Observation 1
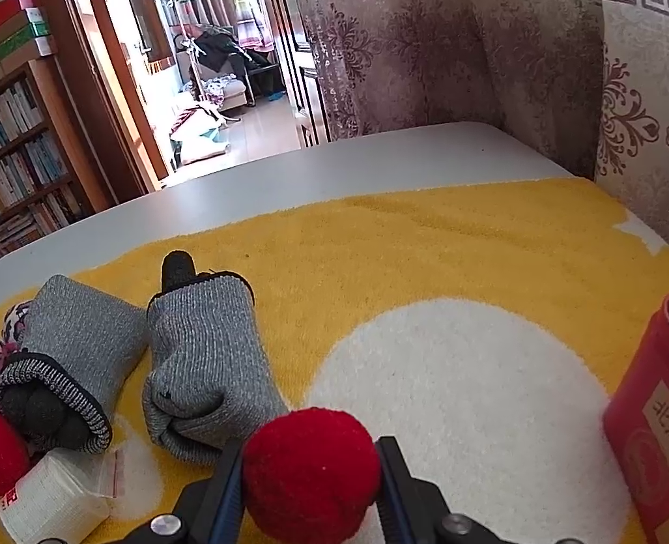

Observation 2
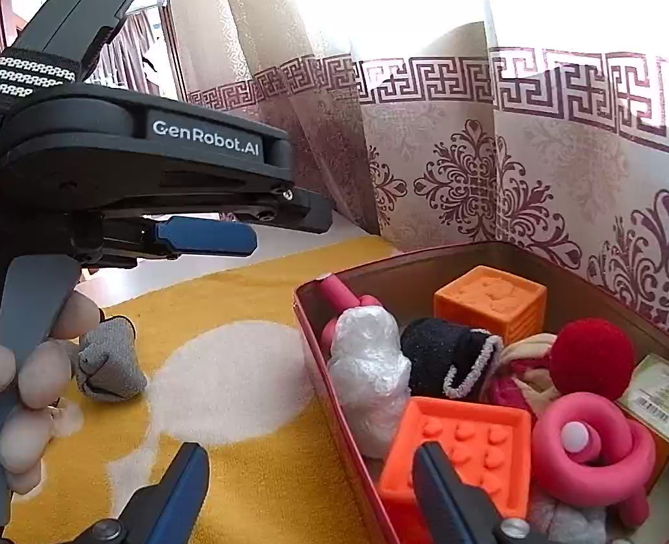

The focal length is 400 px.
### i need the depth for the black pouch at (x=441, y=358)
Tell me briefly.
19.2 cm, roughly.

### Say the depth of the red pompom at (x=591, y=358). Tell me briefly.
It's 13.9 cm away.

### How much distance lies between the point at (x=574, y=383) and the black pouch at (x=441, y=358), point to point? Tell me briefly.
approx 6.9 cm

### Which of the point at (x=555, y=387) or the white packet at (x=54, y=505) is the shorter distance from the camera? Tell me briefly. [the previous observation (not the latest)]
The white packet at (x=54, y=505).

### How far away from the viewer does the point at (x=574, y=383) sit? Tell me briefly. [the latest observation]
Around 14.2 cm.

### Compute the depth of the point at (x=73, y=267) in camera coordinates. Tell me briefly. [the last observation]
That's 10.6 cm.

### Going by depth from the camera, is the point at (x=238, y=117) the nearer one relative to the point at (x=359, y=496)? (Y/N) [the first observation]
N

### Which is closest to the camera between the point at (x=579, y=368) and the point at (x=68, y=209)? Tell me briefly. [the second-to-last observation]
It looks like the point at (x=579, y=368) is nearer.

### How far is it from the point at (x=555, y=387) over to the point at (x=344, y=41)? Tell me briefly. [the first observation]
Roughly 51.6 cm in a straight line.

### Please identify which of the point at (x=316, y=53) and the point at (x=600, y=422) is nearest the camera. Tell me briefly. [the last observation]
The point at (x=600, y=422) is nearer the lens.

